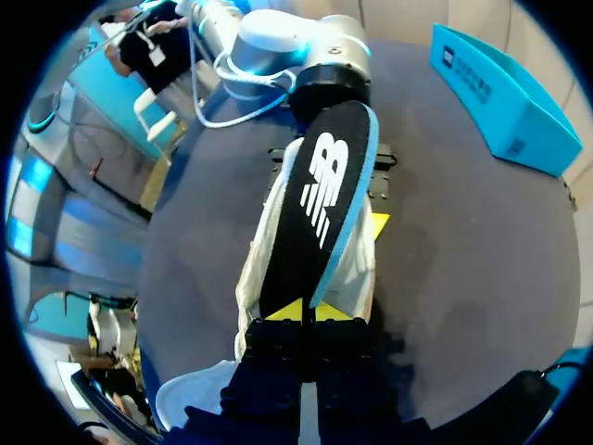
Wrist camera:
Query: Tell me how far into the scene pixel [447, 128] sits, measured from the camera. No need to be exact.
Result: Maybe 9in.
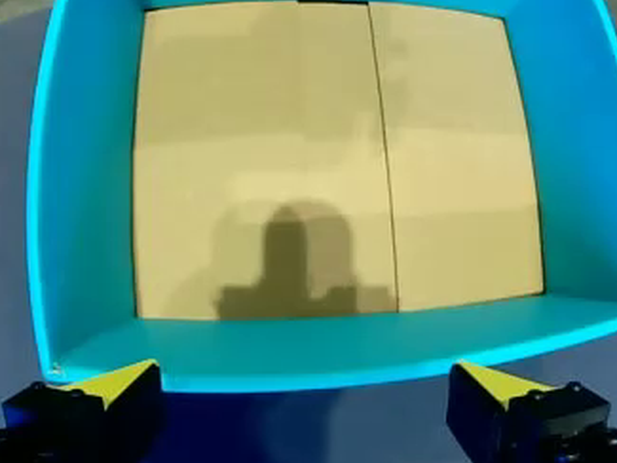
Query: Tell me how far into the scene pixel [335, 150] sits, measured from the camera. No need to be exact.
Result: Maybe 13in.
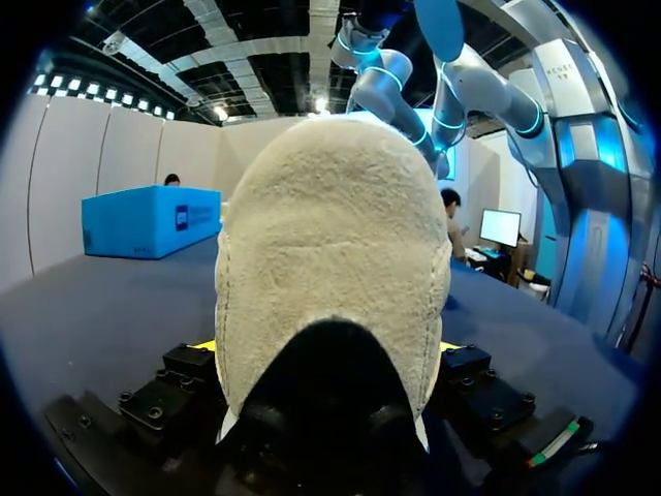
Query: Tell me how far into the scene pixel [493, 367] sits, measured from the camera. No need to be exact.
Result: Maybe 4in.
